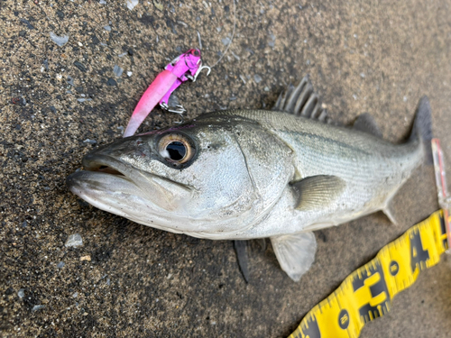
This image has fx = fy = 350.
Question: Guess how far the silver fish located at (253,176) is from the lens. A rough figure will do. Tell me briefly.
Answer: Roughly 34 cm from the viewpoint.

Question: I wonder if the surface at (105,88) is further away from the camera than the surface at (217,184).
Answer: Yes.

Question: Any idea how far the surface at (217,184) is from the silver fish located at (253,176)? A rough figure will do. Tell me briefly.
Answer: approx 4 cm

